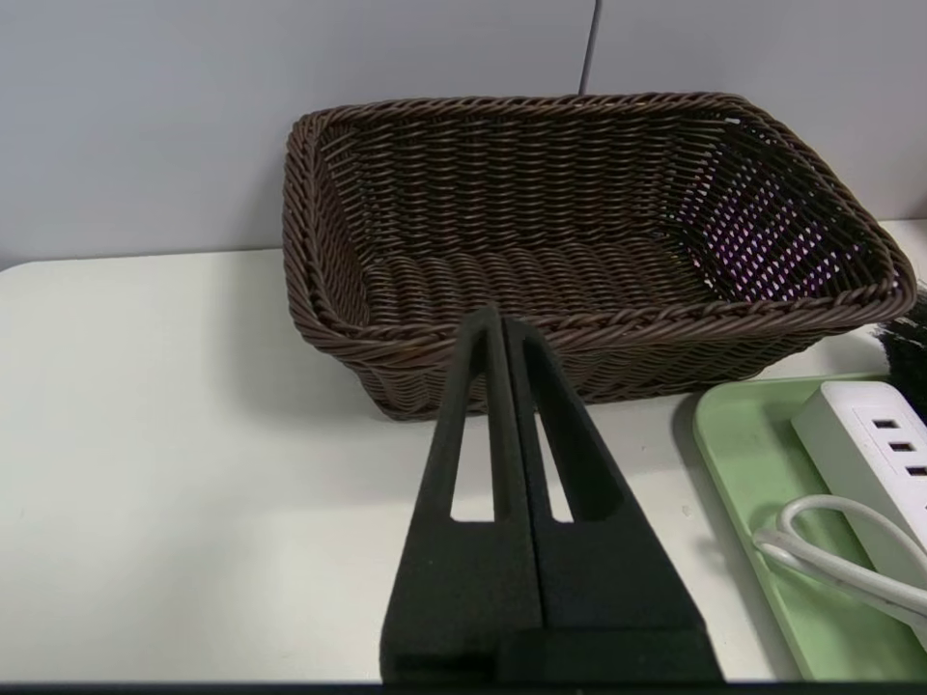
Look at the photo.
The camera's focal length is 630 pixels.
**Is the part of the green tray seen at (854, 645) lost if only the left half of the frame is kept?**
yes

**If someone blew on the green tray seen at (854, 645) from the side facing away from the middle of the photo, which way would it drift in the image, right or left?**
left

